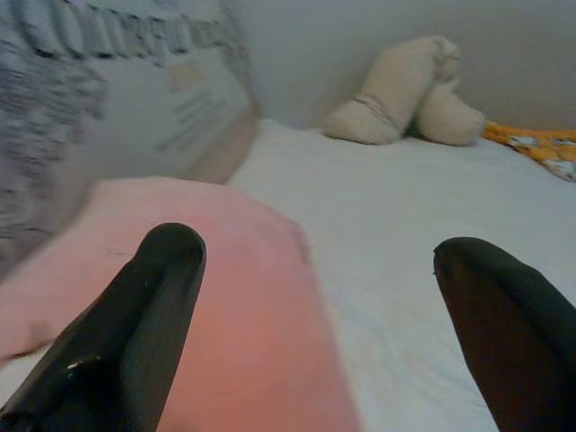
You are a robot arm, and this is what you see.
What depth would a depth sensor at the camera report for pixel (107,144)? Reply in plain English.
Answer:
That's 43.5 cm.
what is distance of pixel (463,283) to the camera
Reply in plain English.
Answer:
The depth is 9.0 cm.
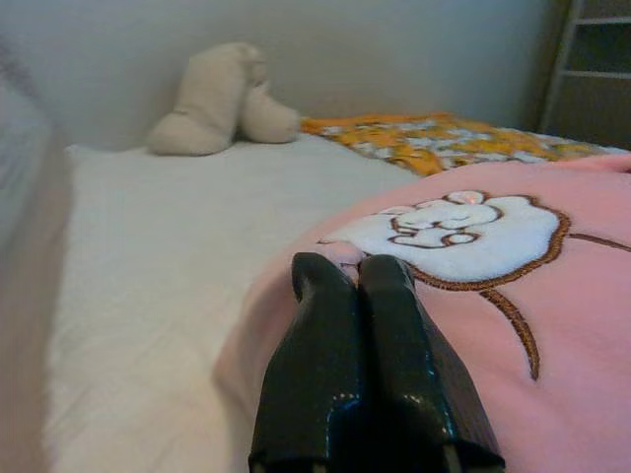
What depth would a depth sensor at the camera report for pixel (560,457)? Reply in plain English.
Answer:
That's 7.3 cm.
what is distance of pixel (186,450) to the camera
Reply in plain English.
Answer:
The depth is 35.0 cm.
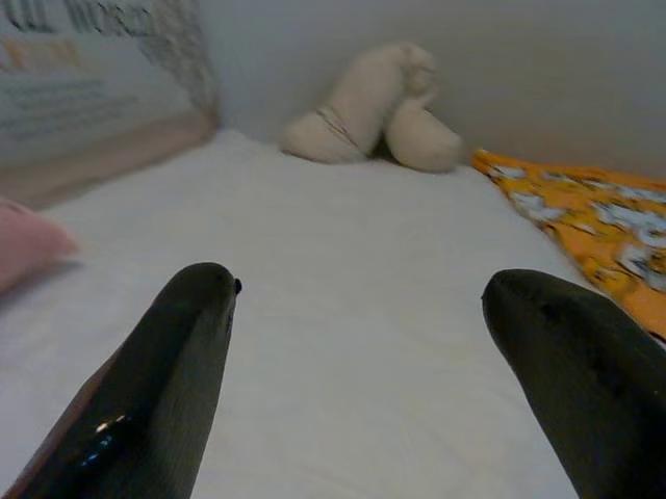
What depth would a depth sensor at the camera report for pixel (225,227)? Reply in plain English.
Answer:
That's 66.9 cm.
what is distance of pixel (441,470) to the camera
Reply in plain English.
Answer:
The depth is 30.9 cm.
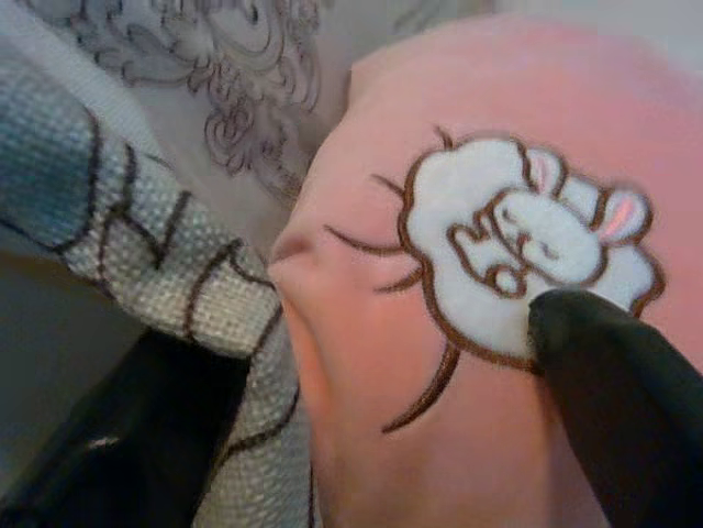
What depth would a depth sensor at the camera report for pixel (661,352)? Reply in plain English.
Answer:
That's 6.7 cm.
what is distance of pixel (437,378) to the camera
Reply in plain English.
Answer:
The depth is 9.6 cm.
